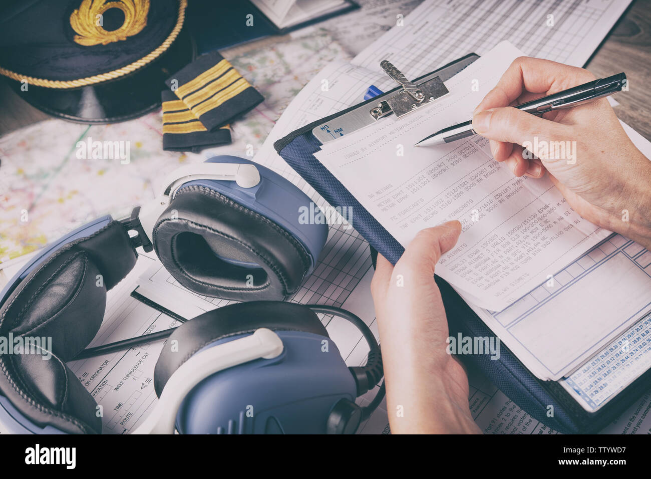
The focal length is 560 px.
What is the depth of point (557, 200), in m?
0.368
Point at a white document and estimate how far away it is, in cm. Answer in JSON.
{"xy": [463, 193], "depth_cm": 35.9}
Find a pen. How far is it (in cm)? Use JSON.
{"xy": [537, 106], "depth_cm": 35.2}
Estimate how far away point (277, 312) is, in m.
0.314
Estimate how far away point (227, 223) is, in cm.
32.7
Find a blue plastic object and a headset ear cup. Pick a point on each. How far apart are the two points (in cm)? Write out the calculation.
Blue plastic object: pixel (271, 391), depth ≈ 28.5 cm
Headset ear cup: pixel (229, 328), depth ≈ 29.9 cm
Difference in the image plane ≈ 3.8 cm
Depth difference = 29.9 − 28.5 = 1.4 cm
Total distance = √(difference in the image plane² + depth difference²) = √(3.8² + 1.4²) = 4.0 cm
